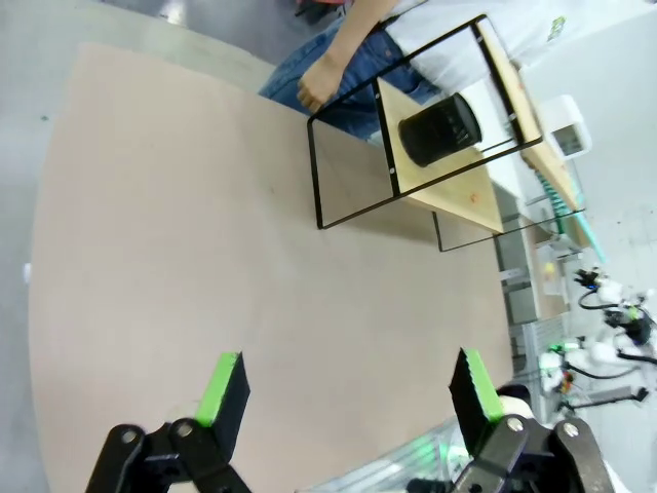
Operator: Distance of point 347,149 from the lens (cm)? Tell me briefly.
Robot: I'd estimate 70.2 cm.
Operator: 31 cm — is point 226,217 closer than that to the camera? (yes/no)
Robot: No
Operator: Distance of point 416,332 from the lens (cm)? Tell me briefly.
Robot: Close to 71.4 cm.
Operator: How far is point 322,85 from where the picture was taken (cm)? Tell me briefly.
Robot: Maybe 64.9 cm.
